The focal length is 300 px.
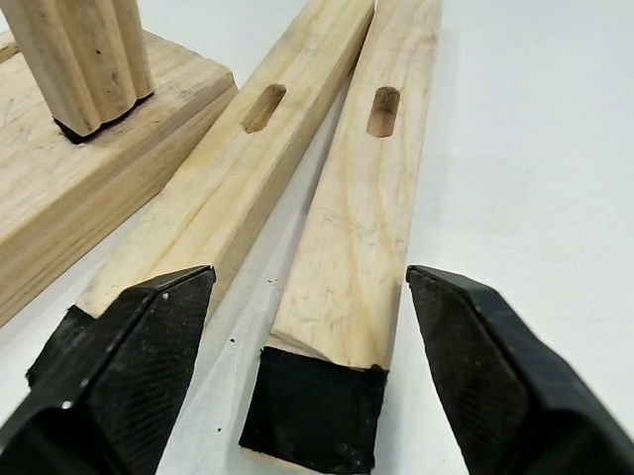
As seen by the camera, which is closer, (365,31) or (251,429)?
(251,429)

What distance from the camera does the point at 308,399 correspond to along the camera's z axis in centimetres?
8.3

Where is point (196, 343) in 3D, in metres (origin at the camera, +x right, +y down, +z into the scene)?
(-0.033, 0.025, 0.086)

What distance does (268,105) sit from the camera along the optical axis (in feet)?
0.481

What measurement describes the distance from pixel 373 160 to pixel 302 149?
0.042 meters

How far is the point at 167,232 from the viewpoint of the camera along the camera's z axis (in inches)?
4.23

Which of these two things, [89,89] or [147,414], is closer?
[147,414]

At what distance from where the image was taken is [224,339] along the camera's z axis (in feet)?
0.376

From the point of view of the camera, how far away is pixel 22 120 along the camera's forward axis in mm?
125

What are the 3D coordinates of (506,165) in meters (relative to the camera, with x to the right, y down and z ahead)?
(0.093, -0.044, 0.145)

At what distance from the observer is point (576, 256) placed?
0.413 ft

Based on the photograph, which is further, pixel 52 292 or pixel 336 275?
pixel 52 292

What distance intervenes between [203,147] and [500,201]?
0.439 ft

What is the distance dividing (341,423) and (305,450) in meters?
0.011

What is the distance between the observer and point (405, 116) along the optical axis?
133 millimetres

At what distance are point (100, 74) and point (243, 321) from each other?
105mm

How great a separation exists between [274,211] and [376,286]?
0.212 feet

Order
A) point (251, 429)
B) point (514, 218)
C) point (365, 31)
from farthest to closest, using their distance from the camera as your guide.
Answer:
1. point (365, 31)
2. point (514, 218)
3. point (251, 429)

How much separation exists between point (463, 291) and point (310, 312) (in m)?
0.043

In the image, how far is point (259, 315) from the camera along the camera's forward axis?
118 mm

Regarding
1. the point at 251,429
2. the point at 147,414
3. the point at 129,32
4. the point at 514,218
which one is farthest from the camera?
the point at 514,218

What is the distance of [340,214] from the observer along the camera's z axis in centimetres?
10.8

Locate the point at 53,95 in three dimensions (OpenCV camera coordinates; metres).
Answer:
(-0.094, -0.059, 0.108)
